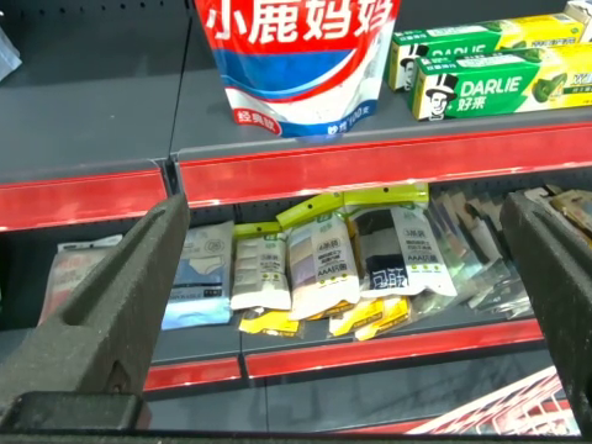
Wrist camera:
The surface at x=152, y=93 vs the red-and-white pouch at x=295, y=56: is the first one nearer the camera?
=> no
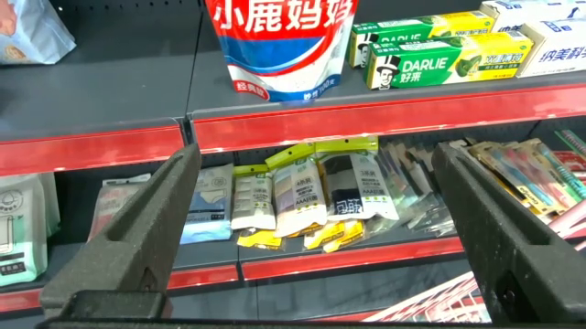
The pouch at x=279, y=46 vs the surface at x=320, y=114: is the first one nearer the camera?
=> yes
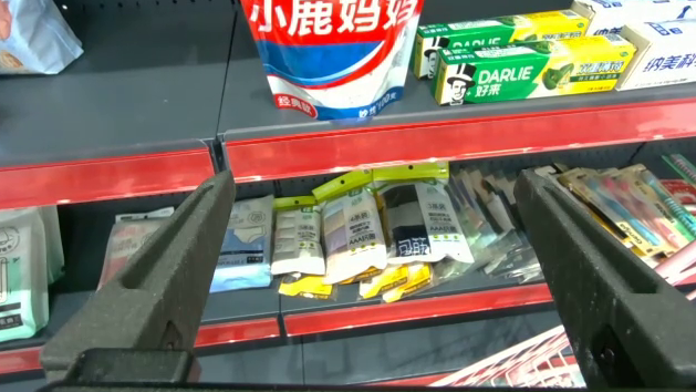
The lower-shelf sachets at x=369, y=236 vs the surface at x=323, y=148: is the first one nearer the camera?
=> no
